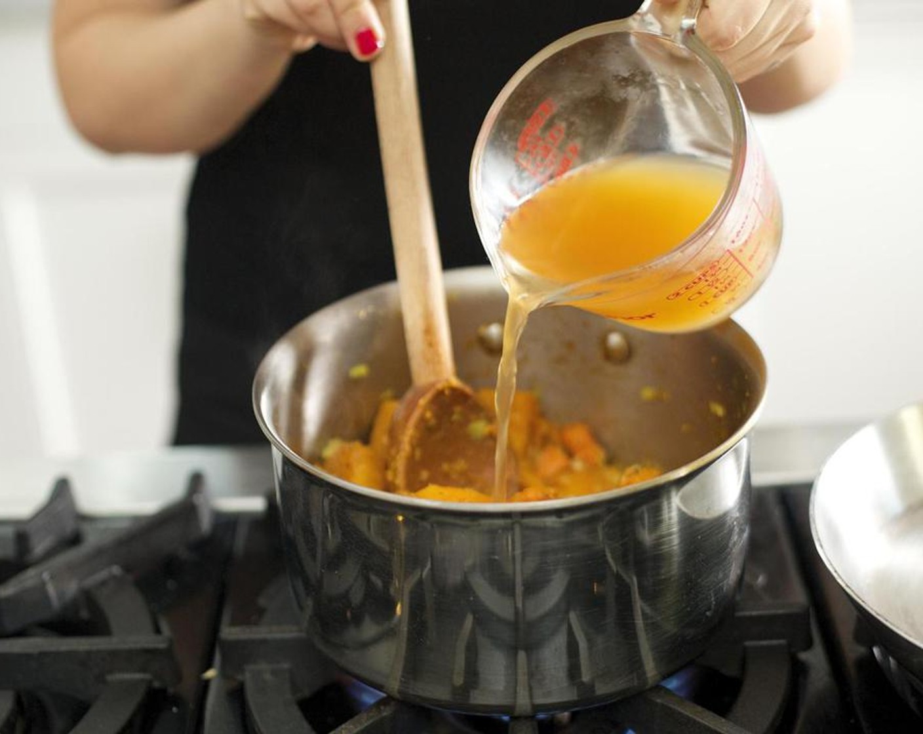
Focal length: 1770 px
### Looking at the stainless steel saucepan at (520, 556), how wide is it? Answer in millimeters. Use a full sentence.
Edge to edge, the stainless steel saucepan at (520, 556) spans 194 millimeters.

### What's the overall length of the saucepan rim at (510, 506)? Answer in millimeters. Use a full sentence.
In the real world, the longest dimension of the saucepan rim at (510, 506) is about 194 millimeters.

